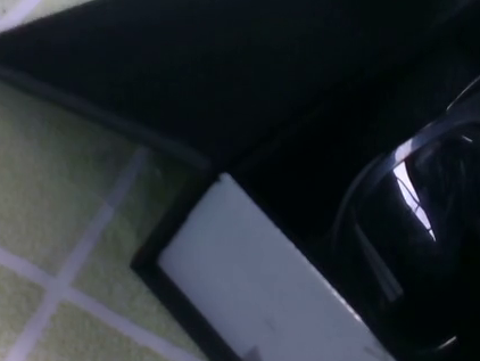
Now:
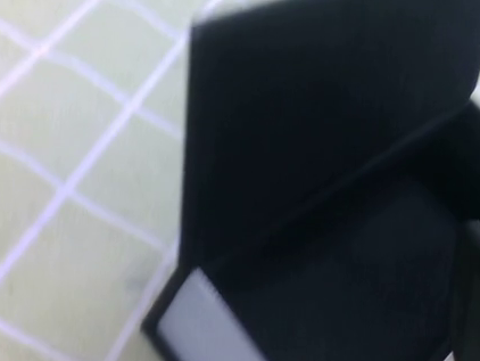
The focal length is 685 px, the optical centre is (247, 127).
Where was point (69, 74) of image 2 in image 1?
out of view
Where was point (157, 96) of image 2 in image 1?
out of view
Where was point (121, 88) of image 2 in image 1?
out of view
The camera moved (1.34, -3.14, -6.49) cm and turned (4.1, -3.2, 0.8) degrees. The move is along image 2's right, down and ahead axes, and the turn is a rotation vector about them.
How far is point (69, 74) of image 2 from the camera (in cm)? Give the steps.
Match in image 1: out of view, so can't triangulate
Depth ~ 25.6 cm
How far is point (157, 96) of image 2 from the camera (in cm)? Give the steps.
Match in image 1: out of view, so can't triangulate
Depth ~ 26.7 cm
